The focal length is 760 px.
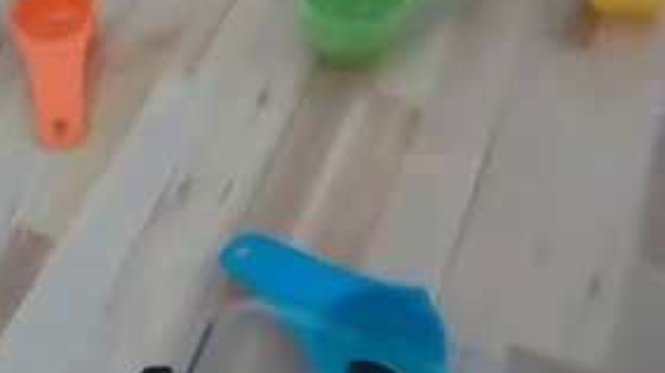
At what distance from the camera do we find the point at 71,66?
19.80 inches

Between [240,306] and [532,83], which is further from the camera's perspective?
[532,83]

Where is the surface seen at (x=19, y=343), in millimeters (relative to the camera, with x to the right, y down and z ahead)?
(-178, 89, 407)

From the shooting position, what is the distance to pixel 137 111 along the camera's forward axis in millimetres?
513

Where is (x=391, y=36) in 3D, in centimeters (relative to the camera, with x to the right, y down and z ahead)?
(3.5, -9.8, 53.4)

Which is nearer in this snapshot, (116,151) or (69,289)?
(69,289)

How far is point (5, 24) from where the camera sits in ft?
1.832

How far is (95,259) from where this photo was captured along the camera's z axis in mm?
443

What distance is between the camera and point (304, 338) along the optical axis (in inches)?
15.21

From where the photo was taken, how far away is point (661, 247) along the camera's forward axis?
469 mm

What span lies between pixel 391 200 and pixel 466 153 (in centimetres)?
6.0

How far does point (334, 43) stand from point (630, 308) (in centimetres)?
24.1

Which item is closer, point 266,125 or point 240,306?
point 240,306

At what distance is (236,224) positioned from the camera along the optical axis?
18.24 inches

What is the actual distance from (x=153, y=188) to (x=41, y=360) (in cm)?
13.1

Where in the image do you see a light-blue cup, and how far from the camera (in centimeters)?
[358, 320], 40.5 centimeters

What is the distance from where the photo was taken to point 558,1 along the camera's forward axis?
58.8cm

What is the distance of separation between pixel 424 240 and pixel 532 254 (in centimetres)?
6.0
